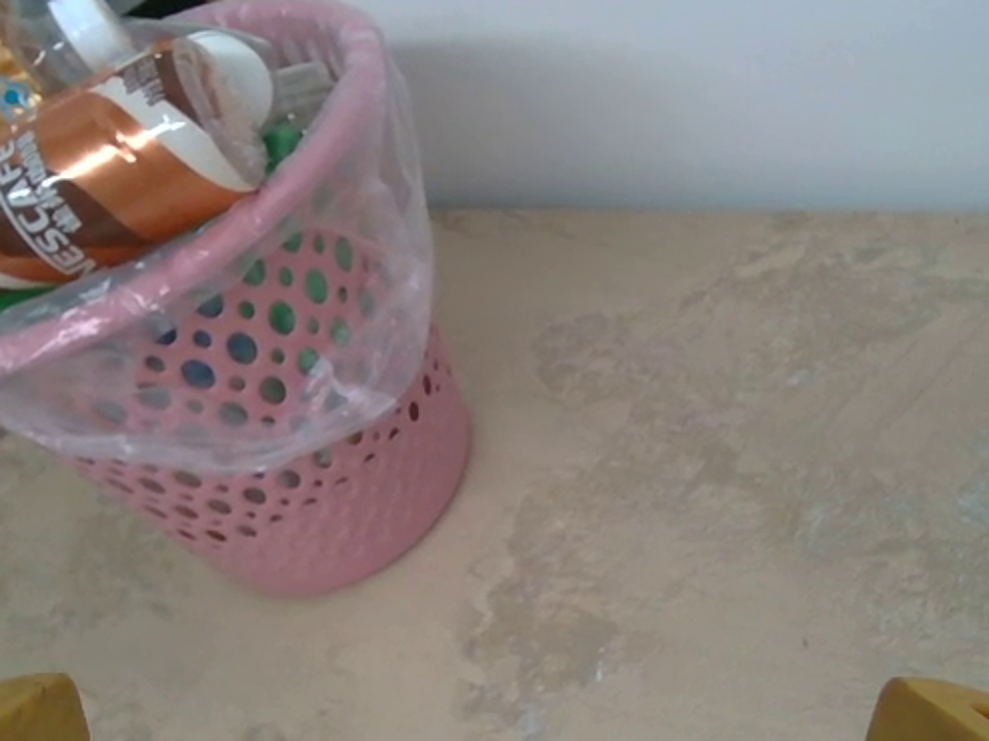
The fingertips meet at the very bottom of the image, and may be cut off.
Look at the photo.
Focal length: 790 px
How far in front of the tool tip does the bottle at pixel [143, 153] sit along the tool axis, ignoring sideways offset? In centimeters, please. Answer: about 19.5 centimeters
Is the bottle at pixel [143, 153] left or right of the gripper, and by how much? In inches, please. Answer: left 4.2 inches
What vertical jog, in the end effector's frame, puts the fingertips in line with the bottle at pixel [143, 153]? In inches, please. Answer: up 1.5 inches
